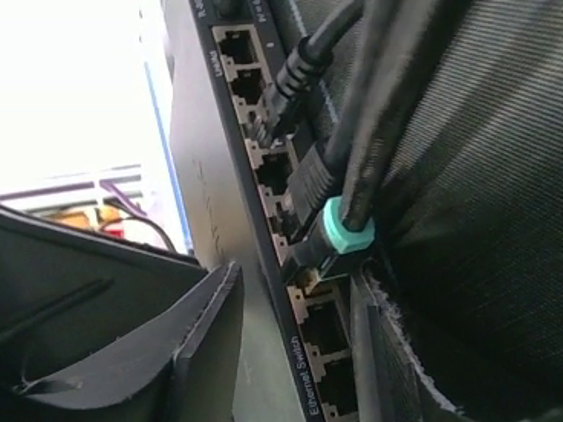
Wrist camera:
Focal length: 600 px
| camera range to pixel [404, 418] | 2.9 inches |
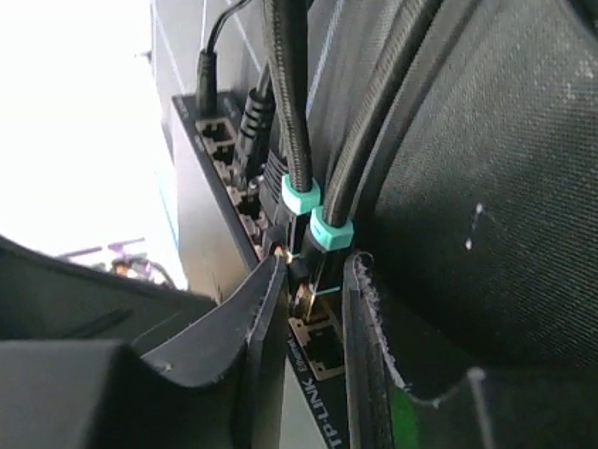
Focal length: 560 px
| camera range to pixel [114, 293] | 7.9 inches |
